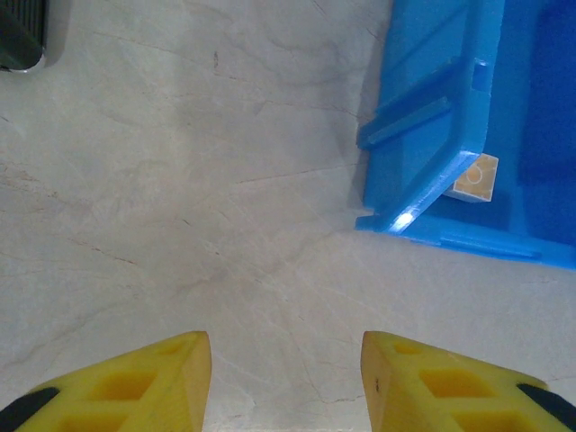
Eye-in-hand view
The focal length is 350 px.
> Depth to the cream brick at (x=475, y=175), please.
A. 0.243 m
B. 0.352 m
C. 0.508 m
A.
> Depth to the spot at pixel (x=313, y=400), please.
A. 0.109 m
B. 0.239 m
B.
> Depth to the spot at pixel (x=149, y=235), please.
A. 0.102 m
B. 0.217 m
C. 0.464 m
B.
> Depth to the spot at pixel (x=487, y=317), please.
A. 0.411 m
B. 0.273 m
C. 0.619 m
B.
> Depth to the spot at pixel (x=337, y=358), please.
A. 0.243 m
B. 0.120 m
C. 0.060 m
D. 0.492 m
A.
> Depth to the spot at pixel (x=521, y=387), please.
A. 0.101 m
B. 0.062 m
B.
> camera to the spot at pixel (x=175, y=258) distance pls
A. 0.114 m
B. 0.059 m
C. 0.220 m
C.
